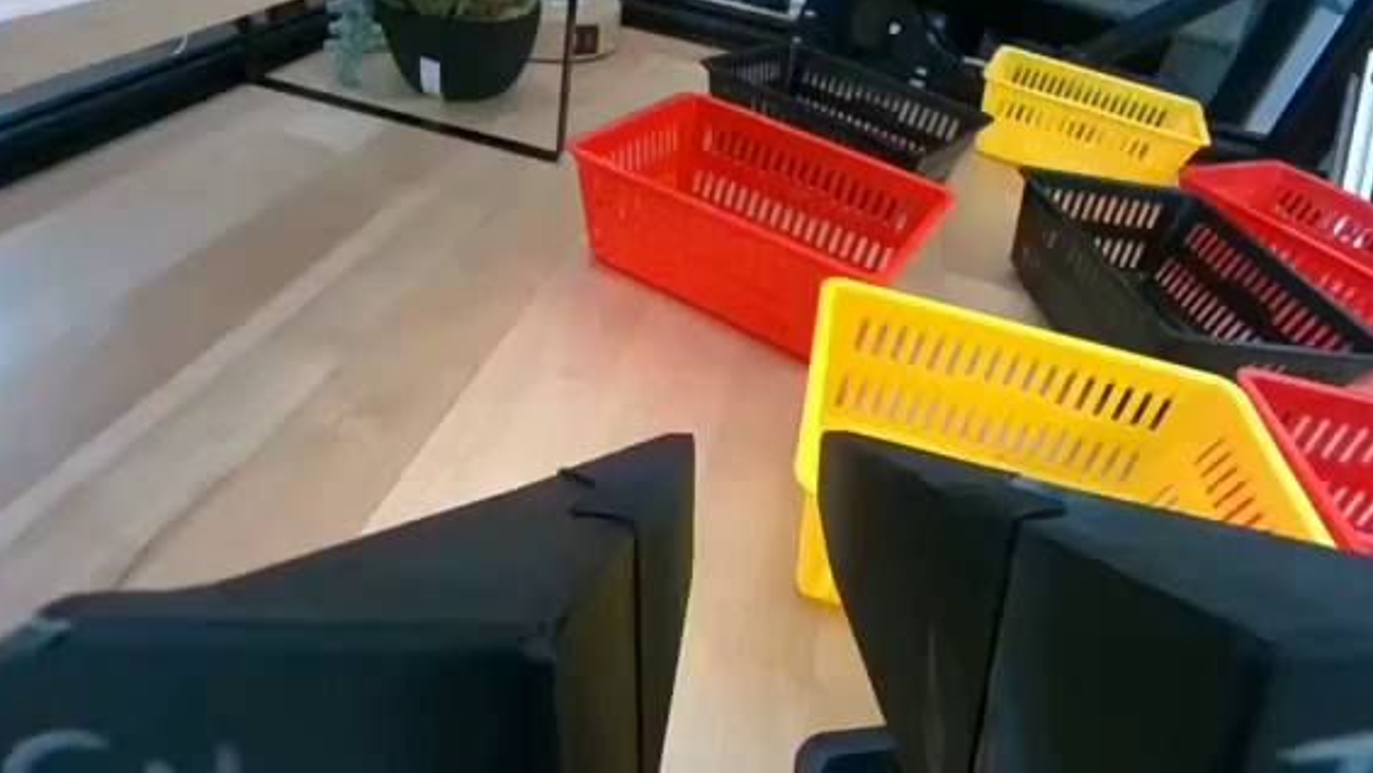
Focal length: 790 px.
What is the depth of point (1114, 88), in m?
0.648
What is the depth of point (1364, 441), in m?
0.295
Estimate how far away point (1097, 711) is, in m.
0.050
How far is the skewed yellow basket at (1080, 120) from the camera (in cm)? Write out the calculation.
Real span ~ 15.1 cm
Opposite edges: (985, 97), (1191, 155)
Span in pixels = sqrt((1191 - 985)**2 + (155 - 97)**2) = 214 px
Distance = focal length * real span / span in pixels = 790 * 15.1 / 214 = 55.7 cm
